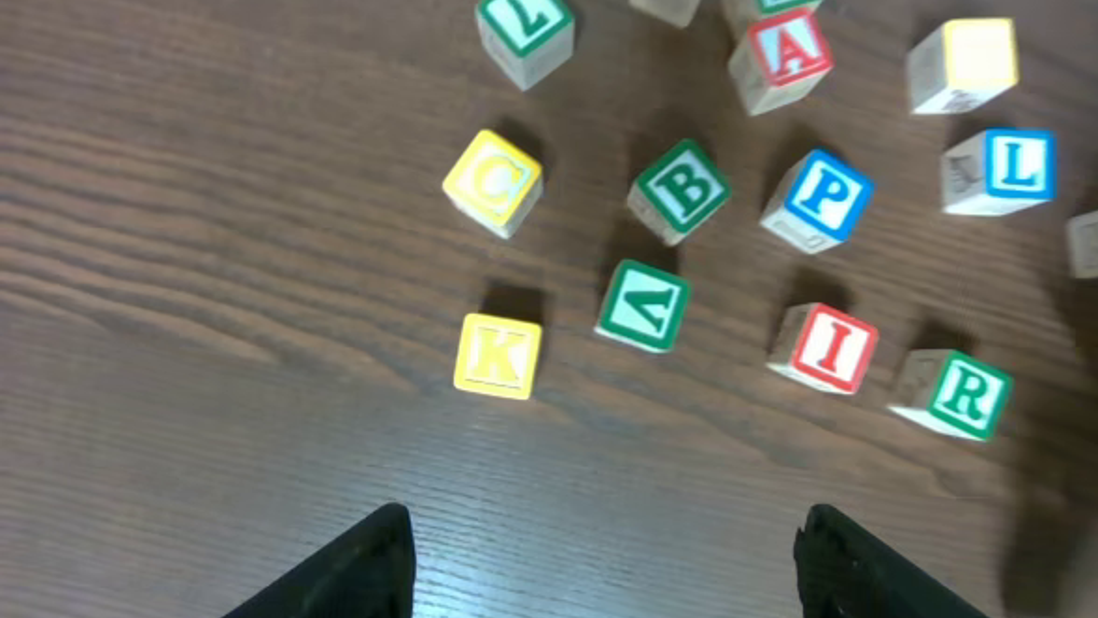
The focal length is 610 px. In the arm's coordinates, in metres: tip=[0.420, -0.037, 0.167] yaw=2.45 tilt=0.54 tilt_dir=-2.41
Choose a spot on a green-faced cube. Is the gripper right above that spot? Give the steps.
Green-faced cube: at (645, 303)
Going straight down, the gripper lands at: (564, 432)
Gap right in the picture ≈ 0.031 m
Gap up in the picture ≈ 0.054 m
Picture right, in the arm's axes = (cos(yaw), sin(yaw)) = (cos(2.45), sin(2.45)) = (-0.770, 0.638)
Picture up, in the arm's axes = (-sin(yaw), cos(yaw)) = (-0.638, -0.770)
Move = gap right · picture right + gap up · picture up = 0.031 · (-0.770, 0.638) + 0.054 · (-0.638, -0.770) = (-0.058, -0.022) m
Goal = tip + move = (0.420, -0.037) + (-0.058, -0.022) = (0.362, -0.059) m
Length of the move = √((-0.058)² + (-0.022)²) = 0.062 m
Lined up (within 0.02 m)? 0.062 ≥ 0.02, so no
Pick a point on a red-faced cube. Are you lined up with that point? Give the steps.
Red-faced cube: at (824, 346)
Going straight down, the gripper lands at: (564, 432)
Gap right in the picture ≈ 0.104 m
Gap up in the picture ≈ 0.038 m
Picture right, in the arm's axes = (cos(yaw), sin(yaw)) = (cos(2.45), sin(2.45)) = (-0.770, 0.638)
Picture up, in the arm's axes = (-sin(yaw), cos(yaw)) = (-0.638, -0.770)
Move = gap right · picture right + gap up · picture up = 0.104 · (-0.770, 0.638) + 0.038 · (-0.638, -0.770) = (-0.104, 0.037) m
Goal = tip + move = (0.420, -0.037) + (-0.104, 0.037) = (0.316, 0.000) m
Length of the move = √((-0.104)² + 0.037²) = 0.110 m
Lined up (within 0.02 m)? 0.110 ≥ 0.02, so no
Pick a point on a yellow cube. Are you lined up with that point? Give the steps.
Yellow cube: at (495, 178)
Going straight down, the gripper lands at: (564, 432)
Gap right in the picture ≈ -0.029 m
Gap up in the picture ≈ 0.103 m
Picture right, in the arm's axes = (cos(yaw), sin(yaw)) = (cos(2.45), sin(2.45)) = (-0.770, 0.638)
Picture up, in the arm's axes = (-sin(yaw), cos(yaw)) = (-0.638, -0.770)
Move = gap right · picture right + gap up · picture up = -0.029 · (-0.770, 0.638) + 0.103 · (-0.638, -0.770) = (-0.043, -0.098) m
Goal = tip + move = (0.420, -0.037) + (-0.043, -0.098) = (0.377, -0.135) m
Length of the move = √((-0.043)² + (-0.098)²) = 0.107 m
Lined up (within 0.02 m)? 0.107 ≥ 0.02, so no
